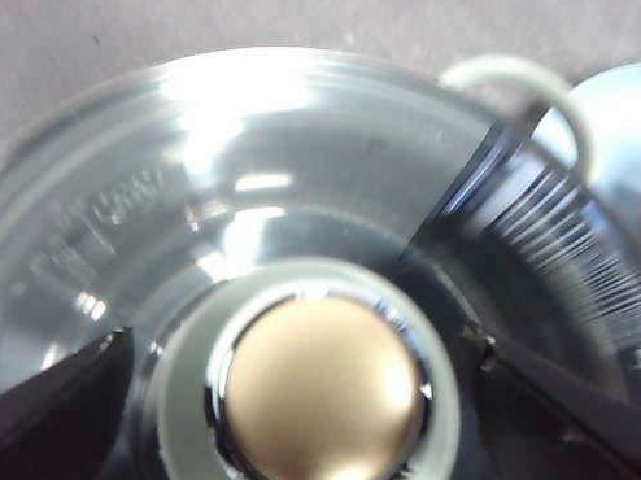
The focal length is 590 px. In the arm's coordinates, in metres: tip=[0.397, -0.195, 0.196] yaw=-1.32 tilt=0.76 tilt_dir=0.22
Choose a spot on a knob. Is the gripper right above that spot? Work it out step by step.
Knob: pixel (321, 393)
Spot straight below the gripper: (297, 342)
Gap right in the picture ≈ 0.004 m
Gap up in the picture ≈ -0.012 m
Picture right, in the arm's axes = (cos(yaw), sin(yaw)) = (cos(-1.32), sin(-1.32)) = (0.248, -0.969)
Picture up, in the arm's axes = (-sin(yaw), cos(yaw)) = (0.969, 0.248)
Move = gap right * picture right + gap up * picture up = 0.004 * (0.248, -0.969) + (-0.012) * (0.969, 0.248) = (-0.011, -0.007) m
New position = tip + move = (0.397, -0.195) + (-0.011, -0.007) = (0.386, -0.202) m
Length of the move = sqrt((-0.011)^2 + (-0.007)^2) = 0.013 m
Lined up (within 0.02 m)? 0.013 < 0.02, so yes
